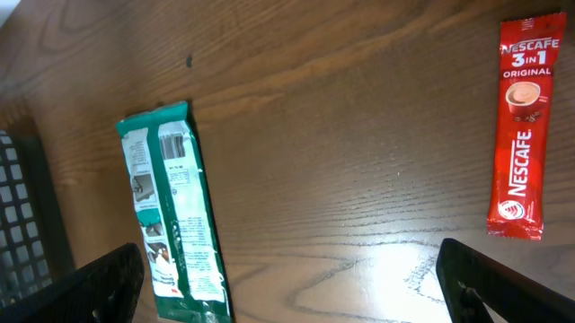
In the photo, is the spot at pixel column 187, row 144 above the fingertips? Yes.
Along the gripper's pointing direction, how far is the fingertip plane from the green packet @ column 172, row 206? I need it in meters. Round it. 0.25m.
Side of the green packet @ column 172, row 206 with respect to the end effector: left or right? Left.
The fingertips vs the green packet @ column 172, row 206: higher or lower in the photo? Lower.
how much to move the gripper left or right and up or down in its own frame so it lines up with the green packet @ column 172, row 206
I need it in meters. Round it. 0.15m left / 0.14m down.
